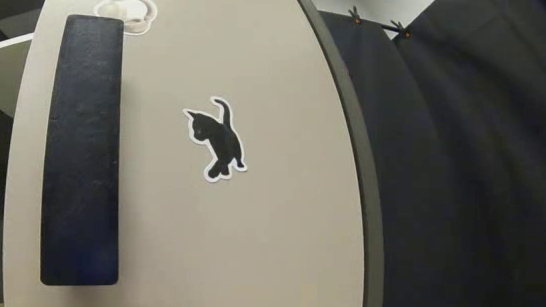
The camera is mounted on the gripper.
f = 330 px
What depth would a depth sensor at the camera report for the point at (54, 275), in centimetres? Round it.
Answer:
9
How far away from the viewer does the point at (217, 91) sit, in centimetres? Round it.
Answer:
20
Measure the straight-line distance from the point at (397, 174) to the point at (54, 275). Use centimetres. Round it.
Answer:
84
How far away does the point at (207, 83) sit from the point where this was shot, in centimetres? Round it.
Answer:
20
